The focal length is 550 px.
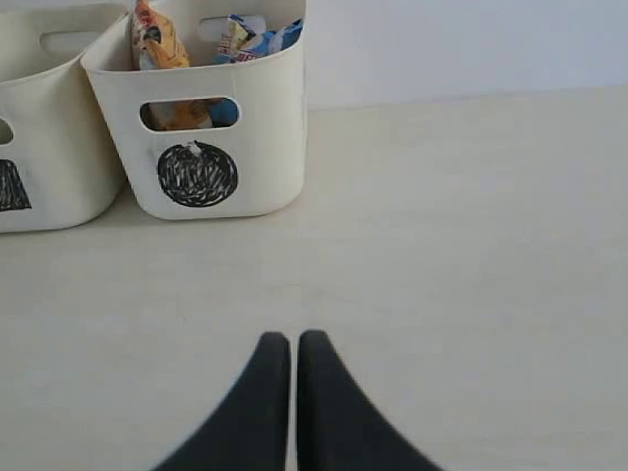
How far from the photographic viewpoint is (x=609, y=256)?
0.42 m

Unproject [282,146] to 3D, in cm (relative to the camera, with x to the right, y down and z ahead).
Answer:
(-2.6, -7.3, 44.8)

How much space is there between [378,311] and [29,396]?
231 mm

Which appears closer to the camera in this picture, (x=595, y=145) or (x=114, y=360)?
(x=114, y=360)

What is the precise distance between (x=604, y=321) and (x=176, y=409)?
276 mm

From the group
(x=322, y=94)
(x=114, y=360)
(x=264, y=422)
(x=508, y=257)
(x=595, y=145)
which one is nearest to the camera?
(x=264, y=422)

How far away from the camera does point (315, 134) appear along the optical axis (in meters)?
0.62

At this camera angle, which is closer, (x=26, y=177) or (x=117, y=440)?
(x=117, y=440)

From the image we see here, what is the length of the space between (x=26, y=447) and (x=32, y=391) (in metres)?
0.04

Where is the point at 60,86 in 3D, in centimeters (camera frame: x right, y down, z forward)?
(-19.9, -11.7, 42.7)

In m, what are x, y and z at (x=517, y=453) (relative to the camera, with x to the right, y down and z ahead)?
(0.105, 0.113, 0.294)

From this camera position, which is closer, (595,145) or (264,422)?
(264,422)

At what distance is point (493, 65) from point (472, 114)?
6.8cm

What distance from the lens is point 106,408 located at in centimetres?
33.3

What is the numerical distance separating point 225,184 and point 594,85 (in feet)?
1.56

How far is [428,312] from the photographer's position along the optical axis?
381mm

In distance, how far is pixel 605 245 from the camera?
0.43 metres

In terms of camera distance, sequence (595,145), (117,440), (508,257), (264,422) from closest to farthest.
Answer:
1. (264,422)
2. (117,440)
3. (508,257)
4. (595,145)

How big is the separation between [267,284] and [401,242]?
0.12 metres

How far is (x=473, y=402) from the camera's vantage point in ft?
1.05

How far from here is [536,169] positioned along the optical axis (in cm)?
52.4

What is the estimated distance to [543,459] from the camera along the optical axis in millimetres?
291

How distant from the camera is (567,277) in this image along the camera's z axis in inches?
15.76
